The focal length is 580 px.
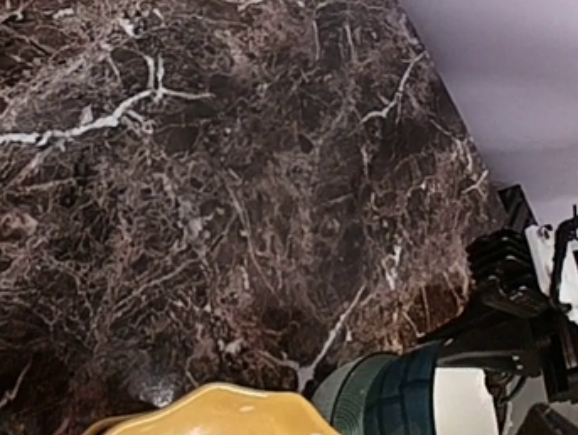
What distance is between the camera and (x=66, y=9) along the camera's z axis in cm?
32.2

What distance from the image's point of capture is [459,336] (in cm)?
33.5

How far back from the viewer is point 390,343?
476 millimetres

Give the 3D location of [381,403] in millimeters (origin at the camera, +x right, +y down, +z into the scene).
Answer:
(52, 104, 310)

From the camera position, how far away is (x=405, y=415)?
0.977ft

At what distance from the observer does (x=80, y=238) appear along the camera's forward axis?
30.2cm

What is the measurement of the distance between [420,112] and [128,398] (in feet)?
1.430

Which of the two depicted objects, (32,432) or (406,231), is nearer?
(32,432)

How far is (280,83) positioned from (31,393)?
0.982 feet

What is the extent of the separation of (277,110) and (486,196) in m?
0.349

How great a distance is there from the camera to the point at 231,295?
1.209 feet

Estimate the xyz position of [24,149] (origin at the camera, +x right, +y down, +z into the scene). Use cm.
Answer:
(-14.2, -3.4, 28.7)

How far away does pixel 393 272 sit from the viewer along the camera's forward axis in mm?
500

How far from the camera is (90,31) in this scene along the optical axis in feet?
1.088

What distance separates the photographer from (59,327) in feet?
0.924

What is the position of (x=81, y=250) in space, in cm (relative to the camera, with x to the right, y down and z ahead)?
(-11.2, 2.0, 30.1)

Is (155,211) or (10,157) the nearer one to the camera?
(10,157)

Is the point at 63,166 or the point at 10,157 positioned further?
the point at 63,166

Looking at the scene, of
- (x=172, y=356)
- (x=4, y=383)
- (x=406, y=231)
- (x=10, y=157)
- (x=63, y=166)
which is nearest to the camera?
(x=4, y=383)

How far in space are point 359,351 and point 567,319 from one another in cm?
19.0

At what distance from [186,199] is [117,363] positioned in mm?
113

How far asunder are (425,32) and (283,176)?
40.1 cm

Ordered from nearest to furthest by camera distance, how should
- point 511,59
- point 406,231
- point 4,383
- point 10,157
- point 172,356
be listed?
1. point 4,383
2. point 10,157
3. point 172,356
4. point 406,231
5. point 511,59
